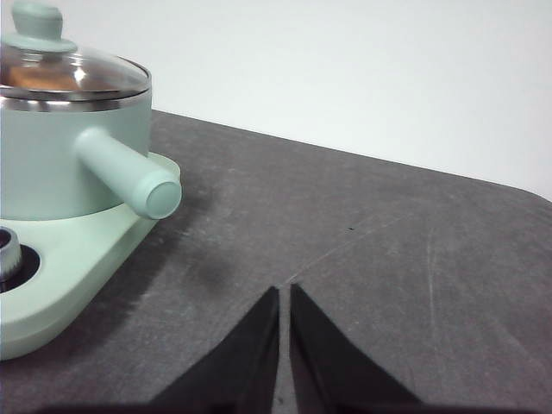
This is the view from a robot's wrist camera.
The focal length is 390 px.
width of the handle @ (x=152, y=191)?
2.8 centimetres.
Can you measure the pot @ (x=75, y=103) to the lid @ (x=45, y=68)?
3.8 centimetres.
